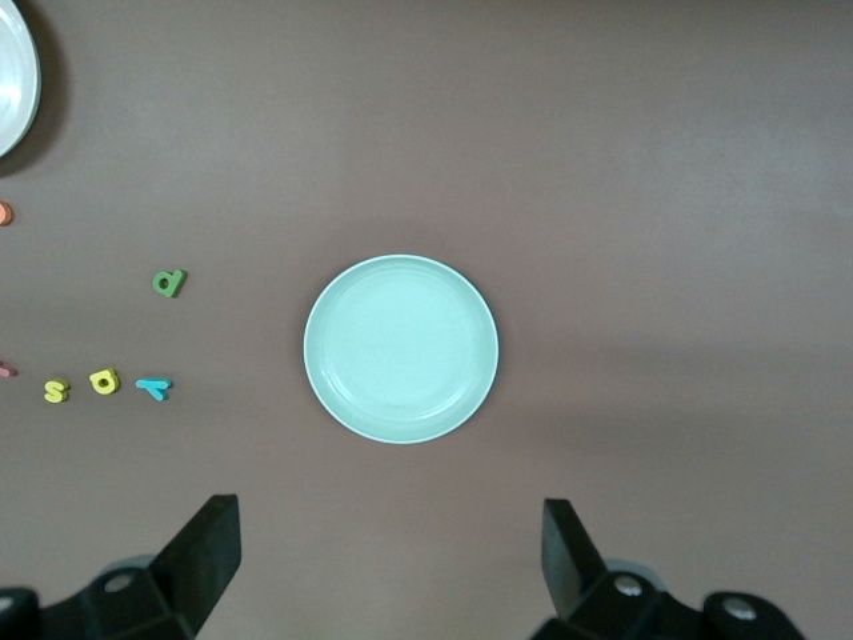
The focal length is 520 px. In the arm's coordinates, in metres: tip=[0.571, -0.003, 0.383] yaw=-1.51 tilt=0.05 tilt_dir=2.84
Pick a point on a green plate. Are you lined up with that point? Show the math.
Green plate: at (400, 350)
Where the gripper would land: (422, 320)
Gap right in the picture ≈ -0.024 m
Gap up in the picture ≈ -0.032 m
Picture right, in the arm's axes = (cos(yaw), sin(yaw)) = (cos(-1.51), sin(-1.51)) = (0.061, -0.998)
Picture up, in the arm's axes = (-sin(yaw), cos(yaw)) = (0.998, 0.061)
Move = gap right * picture right + gap up * picture up = -0.024 * (0.061, -0.998) + (-0.032) * (0.998, 0.061) = (-0.033, 0.022) m
Target = tip + move = (0.571, -0.003) + (-0.033, 0.022) = (0.538, 0.019) m
Length of the move = sqrt((-0.033)^2 + 0.022^2) = 0.040 m
Lined up (within 0.02 m)? 0.040 >= 0.02, so no
